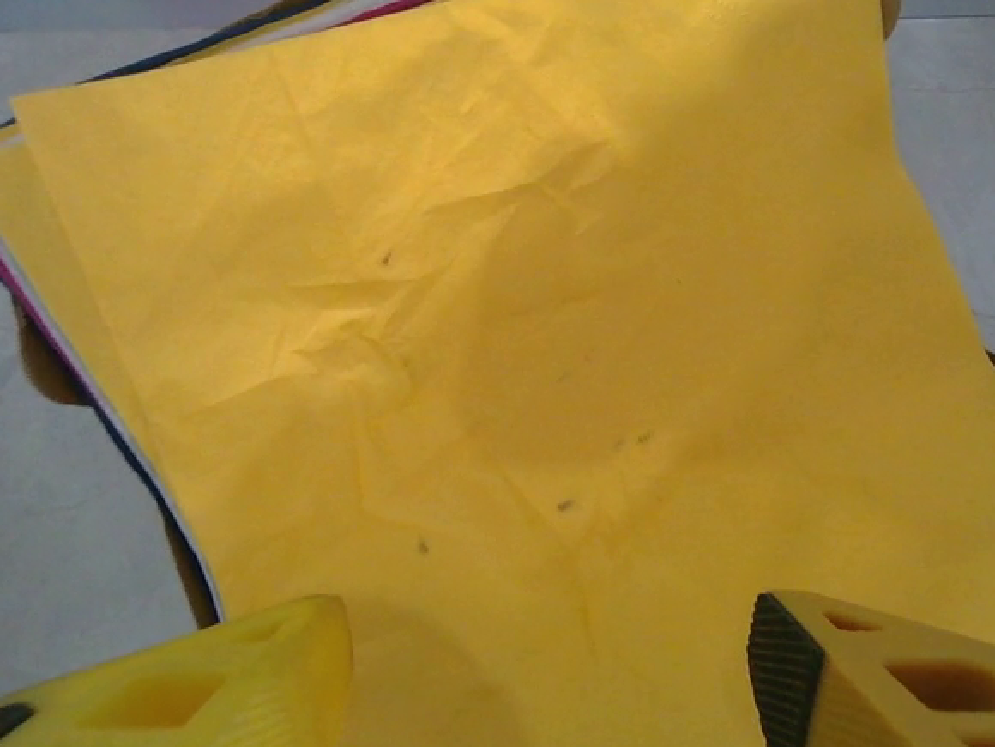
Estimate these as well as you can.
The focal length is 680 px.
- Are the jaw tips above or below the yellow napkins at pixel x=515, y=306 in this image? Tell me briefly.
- The jaw tips appear below the yellow napkins at pixel x=515, y=306 in the image.
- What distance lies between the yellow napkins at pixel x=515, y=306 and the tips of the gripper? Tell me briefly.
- Around 9.1 centimetres, I'd say.
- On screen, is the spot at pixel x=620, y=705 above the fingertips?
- No.
